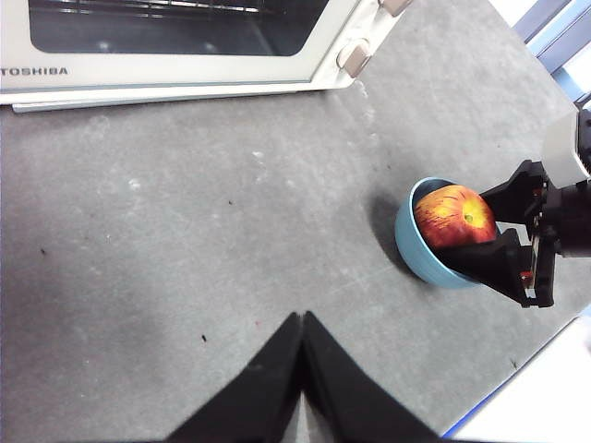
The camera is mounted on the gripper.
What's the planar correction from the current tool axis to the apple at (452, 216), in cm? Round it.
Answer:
To line the gripper up with the apple at (452, 216) in its own frame, it should move 14 centimeters to the right and 6 centimeters down.
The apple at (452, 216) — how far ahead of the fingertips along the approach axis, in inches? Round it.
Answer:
10 inches in the pointing direction.
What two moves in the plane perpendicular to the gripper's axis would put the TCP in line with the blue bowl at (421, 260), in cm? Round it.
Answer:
Move the gripper 11 centimeters to the right and 10 centimeters down.
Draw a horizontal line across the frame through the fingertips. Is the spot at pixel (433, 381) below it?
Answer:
Yes.
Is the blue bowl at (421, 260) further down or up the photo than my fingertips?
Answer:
In the photo, the blue bowl at (421, 260) appears further up.
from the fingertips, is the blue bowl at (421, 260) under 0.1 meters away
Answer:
No
